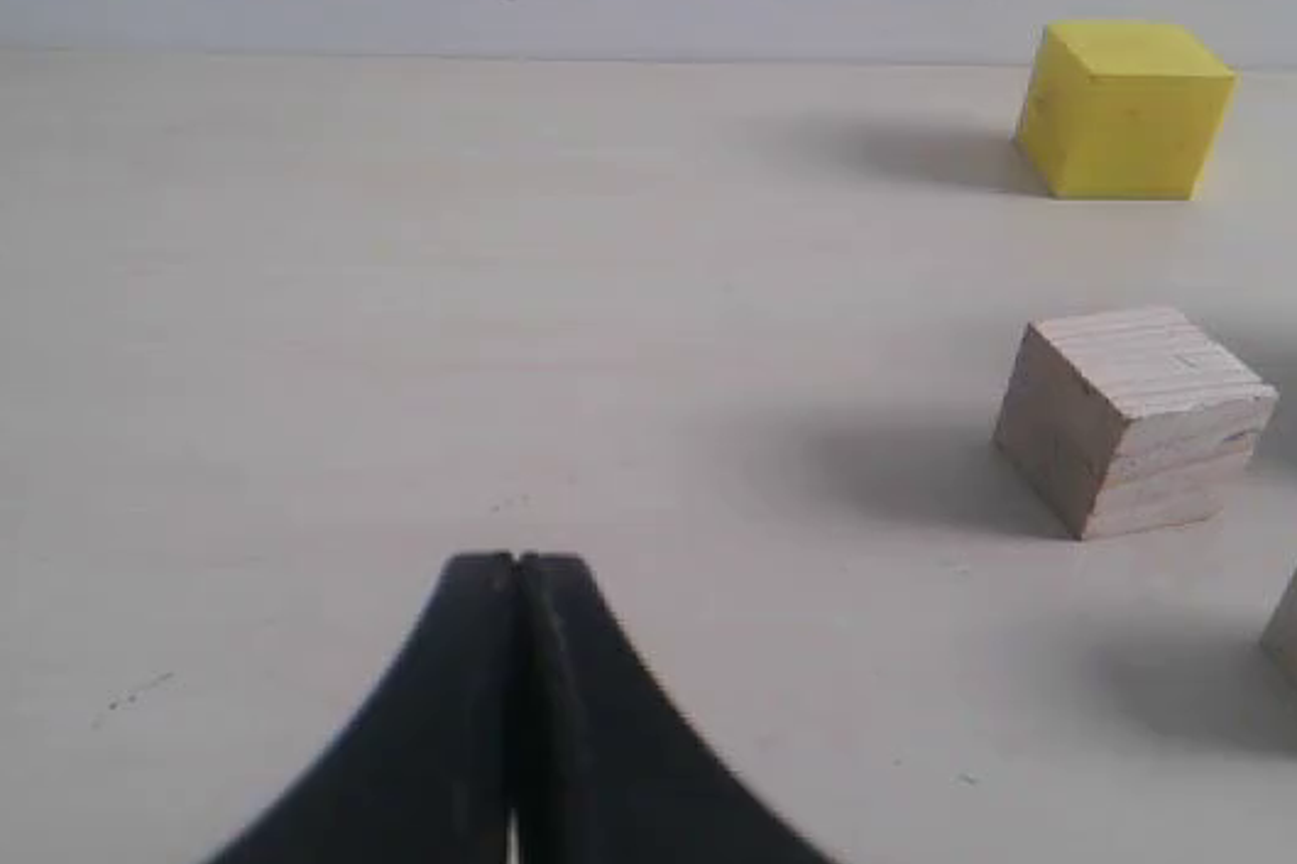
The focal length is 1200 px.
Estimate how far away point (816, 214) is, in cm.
52.9
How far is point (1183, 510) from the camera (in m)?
0.372
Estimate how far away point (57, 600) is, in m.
0.348
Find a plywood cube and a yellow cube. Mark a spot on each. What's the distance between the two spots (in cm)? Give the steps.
Plywood cube: pixel (1131, 422), depth ≈ 34.0 cm
Yellow cube: pixel (1122, 108), depth ≈ 51.1 cm
Gap across the image ≈ 14.4 cm
Depth gap = 51.1 − 34.0 = 17.1 cm
Total distance = √(gap across the image² + depth gap²) = √(14.4² + 17.1²) = 22.4 cm
